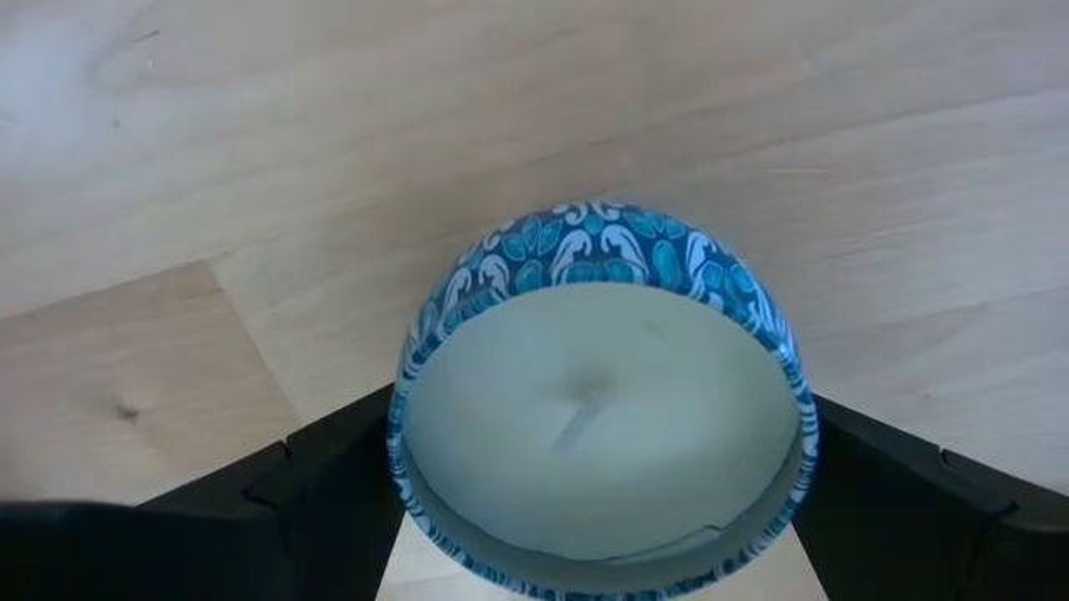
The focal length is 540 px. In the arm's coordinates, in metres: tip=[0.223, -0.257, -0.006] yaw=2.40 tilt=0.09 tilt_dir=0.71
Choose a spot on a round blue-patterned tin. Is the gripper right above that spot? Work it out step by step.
Round blue-patterned tin: pixel (600, 401)
Spot straight below the gripper: (589, 399)
Error right in the picture ≈ 0.000 m
Error up in the picture ≈ 0.015 m
Picture right, in the arm's axes = (cos(yaw), sin(yaw)) = (cos(2.40), sin(2.40)) = (-0.737, 0.675)
Picture up, in the arm's axes = (-sin(yaw), cos(yaw)) = (-0.675, -0.737)
Move = error right · picture right + error up · picture up = 0.000 · (-0.737, 0.675) + 0.015 · (-0.675, -0.737) = (-0.010, -0.011) m
New position = tip + move = (0.223, -0.257) + (-0.010, -0.011) = (0.213, -0.268) m
Distance to move = √((-0.010)² + (-0.011)²) = 0.015 m
Lined up (within 0.02 m)? 0.015 < 0.02, so yes
